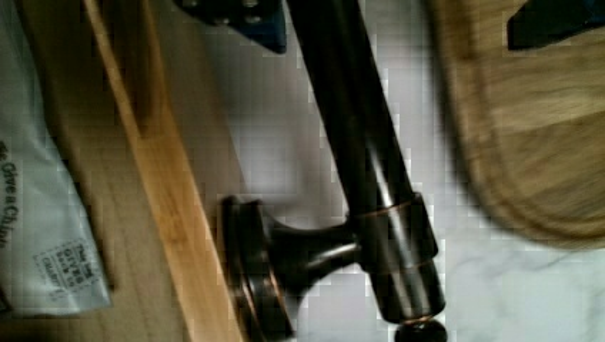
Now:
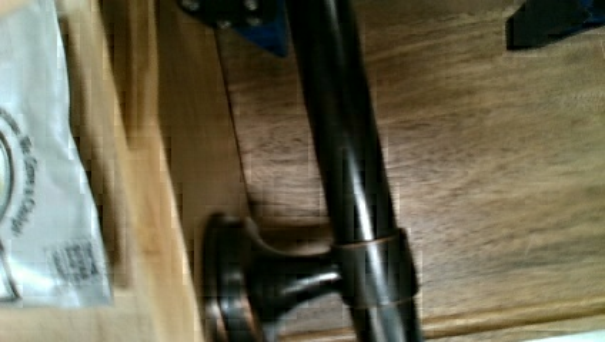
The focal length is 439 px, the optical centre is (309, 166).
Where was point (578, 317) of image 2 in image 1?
out of view
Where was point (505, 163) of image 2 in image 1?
out of view
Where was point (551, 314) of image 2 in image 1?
out of view
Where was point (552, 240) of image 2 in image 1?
out of view
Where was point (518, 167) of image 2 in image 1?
out of view
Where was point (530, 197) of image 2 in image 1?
out of view
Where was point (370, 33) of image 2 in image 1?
out of view
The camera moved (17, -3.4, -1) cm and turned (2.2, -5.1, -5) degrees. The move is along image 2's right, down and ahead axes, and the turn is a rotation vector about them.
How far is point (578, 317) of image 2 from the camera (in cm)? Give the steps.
In image 1: out of view, so can't triangulate
Estimated depth ~ 19.9 cm
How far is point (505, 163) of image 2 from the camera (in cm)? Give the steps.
In image 1: out of view, so can't triangulate
Estimated depth ~ 20.1 cm
